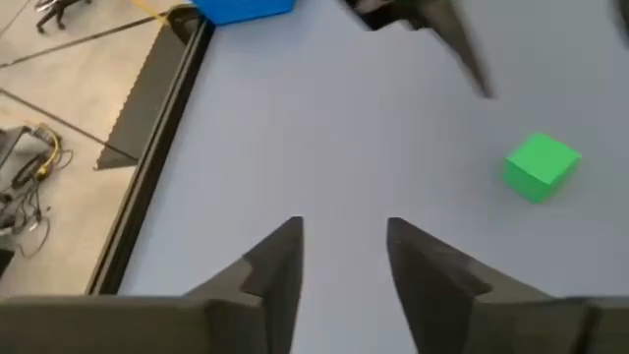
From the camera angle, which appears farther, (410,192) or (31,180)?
(31,180)

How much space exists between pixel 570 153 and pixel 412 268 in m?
0.186

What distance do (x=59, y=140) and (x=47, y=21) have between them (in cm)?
228.4

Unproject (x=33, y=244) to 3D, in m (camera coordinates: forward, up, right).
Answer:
(1.788, -0.365, -1.610)

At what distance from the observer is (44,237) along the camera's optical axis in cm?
178.4

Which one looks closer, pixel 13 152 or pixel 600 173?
pixel 600 173

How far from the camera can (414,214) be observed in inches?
9.61

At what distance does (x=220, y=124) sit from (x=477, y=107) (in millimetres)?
271

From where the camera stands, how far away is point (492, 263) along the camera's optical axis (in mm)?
210

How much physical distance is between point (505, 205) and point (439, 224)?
4.7 cm

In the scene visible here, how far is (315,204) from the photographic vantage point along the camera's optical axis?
0.917 ft

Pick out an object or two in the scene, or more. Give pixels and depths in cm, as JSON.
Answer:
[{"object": "cube", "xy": [541, 168], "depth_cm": 20.4}]

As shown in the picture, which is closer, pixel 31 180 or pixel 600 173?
pixel 600 173

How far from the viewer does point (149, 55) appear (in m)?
2.340

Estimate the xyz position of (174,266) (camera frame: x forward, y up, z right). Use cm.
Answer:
(30.0, -8.2, -13.5)

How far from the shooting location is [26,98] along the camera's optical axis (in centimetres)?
275.1

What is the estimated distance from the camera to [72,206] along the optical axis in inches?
72.00

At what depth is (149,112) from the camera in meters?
1.981
